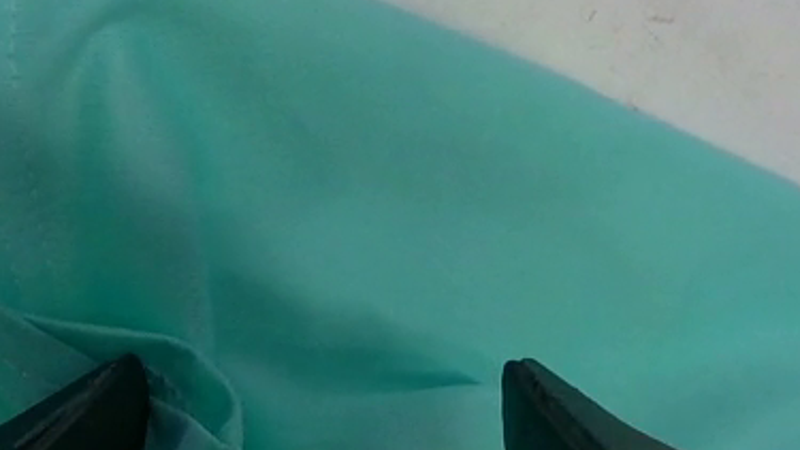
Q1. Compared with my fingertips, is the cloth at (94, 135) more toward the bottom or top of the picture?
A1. top

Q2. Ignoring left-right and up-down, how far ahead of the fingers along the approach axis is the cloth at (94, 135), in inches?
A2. 1.5in

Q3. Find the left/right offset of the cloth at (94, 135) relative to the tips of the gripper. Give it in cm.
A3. 4.5cm left

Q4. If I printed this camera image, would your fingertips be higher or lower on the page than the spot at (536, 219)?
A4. lower

